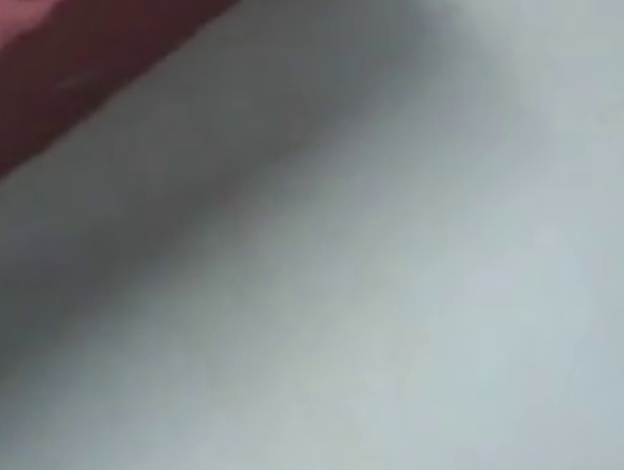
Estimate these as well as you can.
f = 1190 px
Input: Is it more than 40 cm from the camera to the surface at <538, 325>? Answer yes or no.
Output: No.
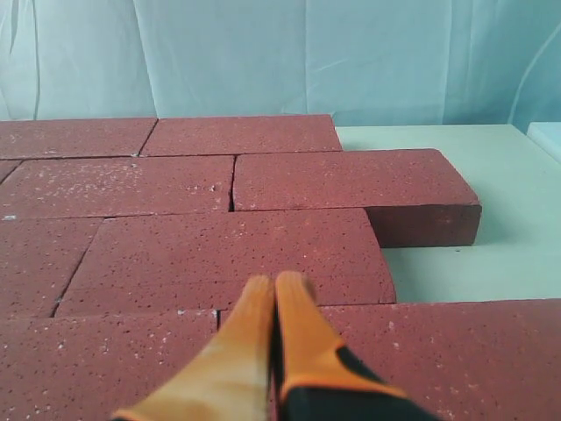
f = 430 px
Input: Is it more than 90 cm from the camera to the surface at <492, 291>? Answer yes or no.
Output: No.
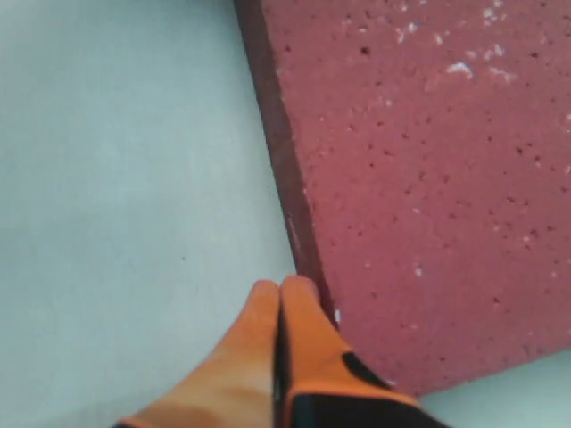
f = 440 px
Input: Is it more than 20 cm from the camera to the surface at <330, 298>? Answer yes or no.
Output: No.
